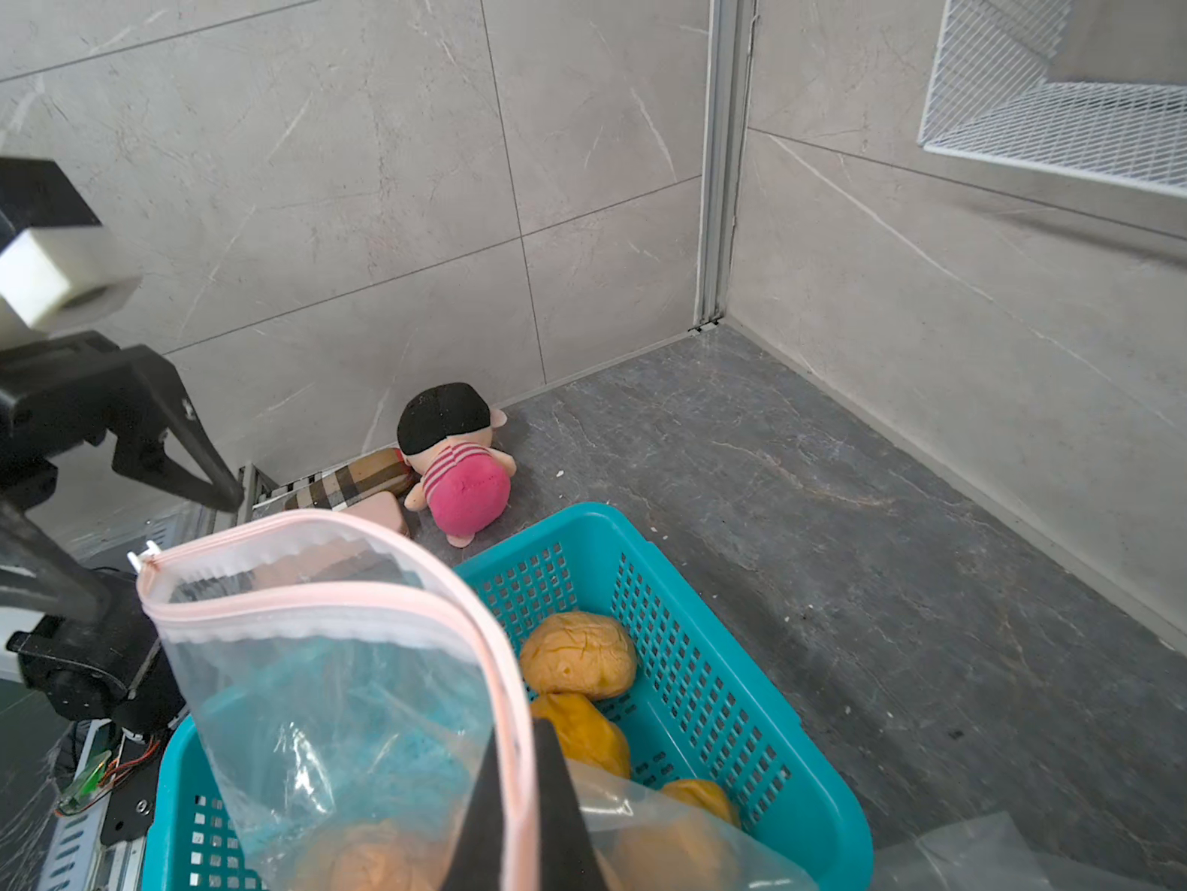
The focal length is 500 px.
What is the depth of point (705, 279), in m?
0.758
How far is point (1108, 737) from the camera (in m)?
0.330
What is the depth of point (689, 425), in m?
0.602
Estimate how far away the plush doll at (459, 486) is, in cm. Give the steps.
True size ≈ 17.7 cm
Edges: (449, 384), (466, 545)
Size in the image = √((466 - 449)² + (545 - 384)²) = 162 px
Depth = focal length × true size / size in the image = 500 × 17.7 / 162 = 54.6 cm
